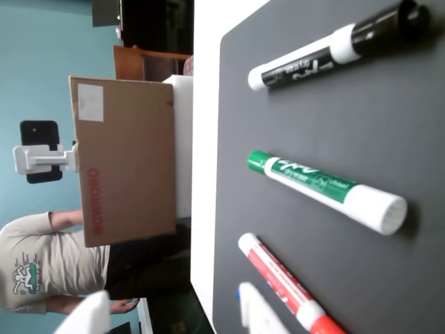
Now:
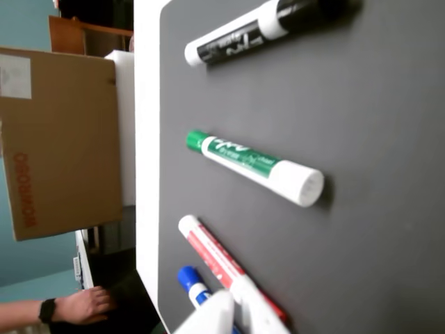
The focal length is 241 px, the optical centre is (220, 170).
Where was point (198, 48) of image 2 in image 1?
[263, 74]
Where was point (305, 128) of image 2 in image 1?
[383, 151]
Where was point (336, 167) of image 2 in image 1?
[421, 193]
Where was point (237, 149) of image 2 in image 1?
[304, 171]
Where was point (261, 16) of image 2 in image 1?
[334, 43]
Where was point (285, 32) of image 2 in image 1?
[358, 56]
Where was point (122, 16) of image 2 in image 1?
[175, 41]
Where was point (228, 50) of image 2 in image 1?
[294, 75]
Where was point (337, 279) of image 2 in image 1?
[422, 313]
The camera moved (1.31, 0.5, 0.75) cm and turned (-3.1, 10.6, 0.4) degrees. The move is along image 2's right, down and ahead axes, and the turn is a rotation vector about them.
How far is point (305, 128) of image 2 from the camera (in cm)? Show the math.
Match in image 1: (383, 151)
Lens distortion: small
Corrected for the turn = (383, 151) rotated by (3.1, -10.6, -0.4) degrees = (325, 139)
Disparity in x = 325 - 305 = 20 px
Pixels from centre = 325 - 220 = 105 px
Depth = (focal length * move right - pixels from centre * move ahead) / disparity = (241 * 1.31 - 105 * 0.75) / 20 = (315.71 - 78.75) / 20 = 236.96 / 20 = 11.8 cm
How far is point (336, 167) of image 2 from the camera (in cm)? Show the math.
Match in image 1: (421, 193)
Lens distortion: small
Corrected for the turn = (421, 193) rotated by (3.1, -10.6, -0.4) degrees = (354, 177)
Disparity in x = 354 - 336 = 18 px
Pixels from centre = 354 - 220 = 134 px
Depth = (focal length * move right - pixels from centre * move ahead) / disparity = (241 * 1.31 - 134 * 0.75) / 18 = (315.71 - 100.5) / 18 = 215.21 / 18 = 12.0 cm
